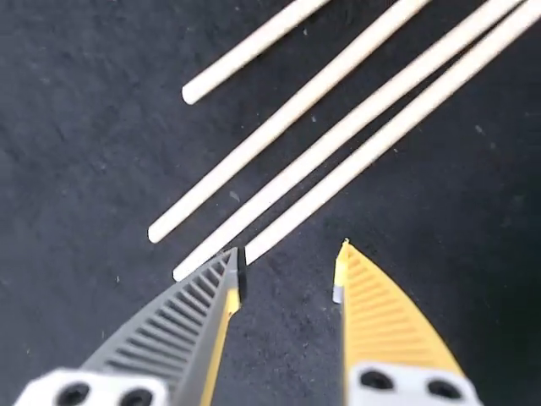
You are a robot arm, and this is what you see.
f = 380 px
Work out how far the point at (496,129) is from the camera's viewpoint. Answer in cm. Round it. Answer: about 13cm
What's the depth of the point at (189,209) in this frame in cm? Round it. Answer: about 15cm
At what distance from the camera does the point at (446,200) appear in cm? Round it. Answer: about 14cm
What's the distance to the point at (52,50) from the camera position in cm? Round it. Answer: about 14cm
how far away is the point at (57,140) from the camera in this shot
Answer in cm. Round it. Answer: about 15cm
